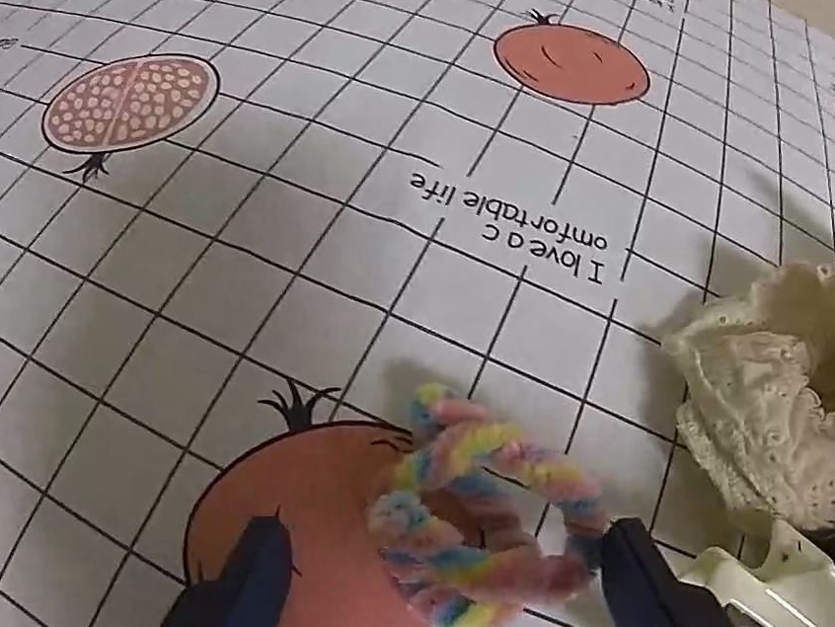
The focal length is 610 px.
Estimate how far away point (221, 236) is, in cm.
16.8
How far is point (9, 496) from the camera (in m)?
0.126
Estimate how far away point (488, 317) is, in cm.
16.9
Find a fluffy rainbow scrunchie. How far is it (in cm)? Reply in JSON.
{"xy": [463, 588], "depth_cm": 11.3}
